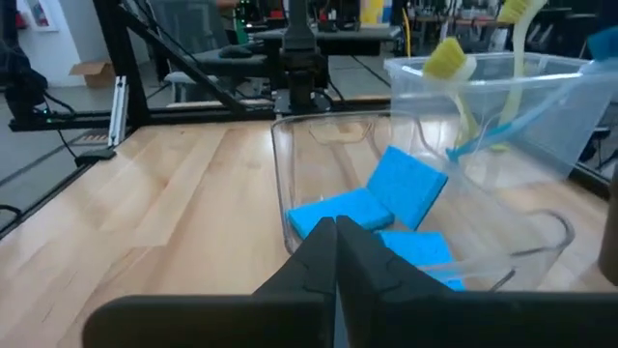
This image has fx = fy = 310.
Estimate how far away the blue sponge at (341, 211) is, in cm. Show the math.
Actual span: about 10.6 cm
Edges: (289, 218), (383, 207)
Span in pixels = sqrt((383 - 289)^2 + (218 - 207)^2) = 95 px
Distance = focal length * actual span / span in pixels = 310 * 10.6 / 95 = 34.6 cm
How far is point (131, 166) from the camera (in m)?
0.51
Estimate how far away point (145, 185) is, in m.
0.45
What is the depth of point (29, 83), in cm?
64.6
